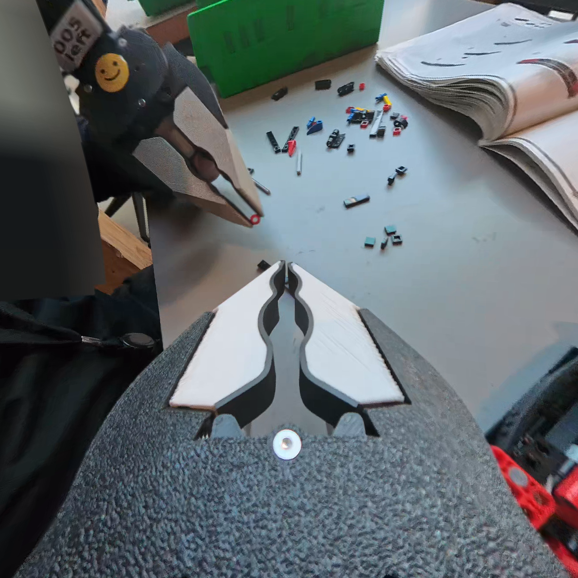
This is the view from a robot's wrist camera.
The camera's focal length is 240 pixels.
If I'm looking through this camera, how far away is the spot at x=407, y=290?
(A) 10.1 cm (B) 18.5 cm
B

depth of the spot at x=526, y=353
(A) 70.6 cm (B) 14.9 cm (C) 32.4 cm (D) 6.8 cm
B

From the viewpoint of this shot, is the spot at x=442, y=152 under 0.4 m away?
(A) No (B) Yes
B

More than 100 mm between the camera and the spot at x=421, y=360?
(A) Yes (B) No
B

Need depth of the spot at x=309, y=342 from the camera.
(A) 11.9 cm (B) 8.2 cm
B

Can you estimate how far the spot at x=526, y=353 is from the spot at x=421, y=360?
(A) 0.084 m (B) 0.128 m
B

